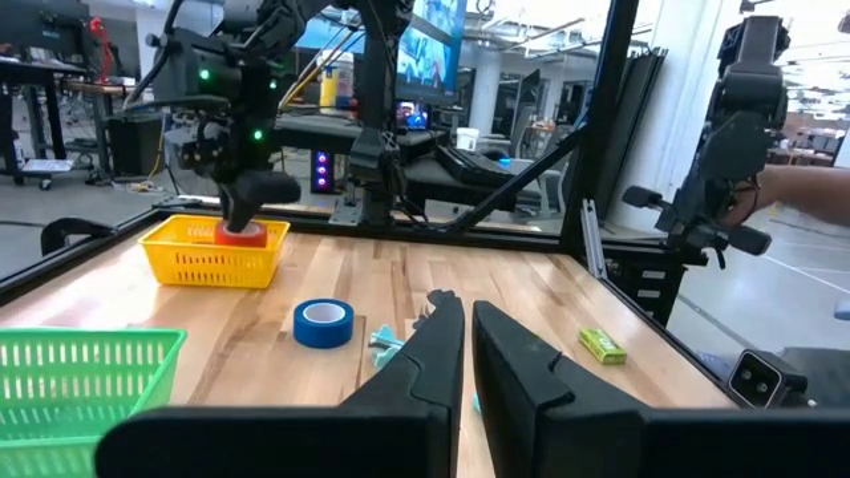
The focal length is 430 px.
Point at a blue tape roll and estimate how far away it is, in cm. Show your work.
Position in the image: (323, 329)
Endpoints: (294, 323), (352, 323)
Span in the image = 352 - 294 = 58 px
True span ≈ 6.5 cm
Depth = focal length * true span / span in the image = 430 * 6.5 / 58 = 48.2 cm
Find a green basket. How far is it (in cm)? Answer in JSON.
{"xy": [84, 377], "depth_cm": 34.2}
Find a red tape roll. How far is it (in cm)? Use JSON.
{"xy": [253, 238], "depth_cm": 61.3}
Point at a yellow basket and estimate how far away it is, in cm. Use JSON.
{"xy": [190, 263], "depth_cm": 58.2}
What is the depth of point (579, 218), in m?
0.862
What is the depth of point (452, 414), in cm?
6.2
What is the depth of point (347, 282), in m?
0.674
